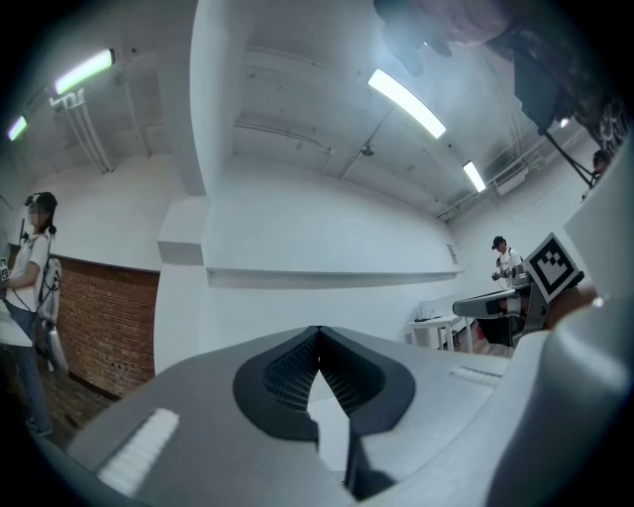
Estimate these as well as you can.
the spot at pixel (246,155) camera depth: 1.70 m.
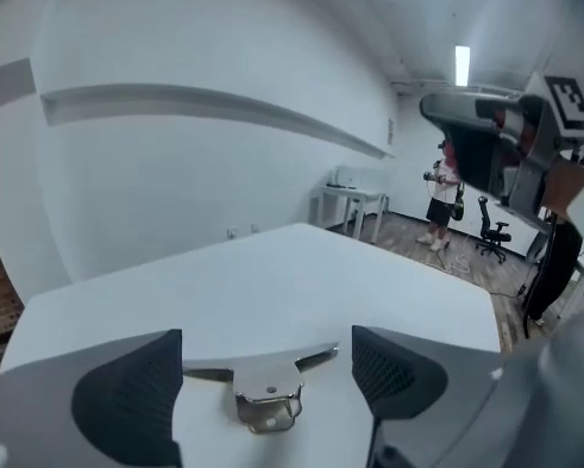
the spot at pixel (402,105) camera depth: 3.24 m.
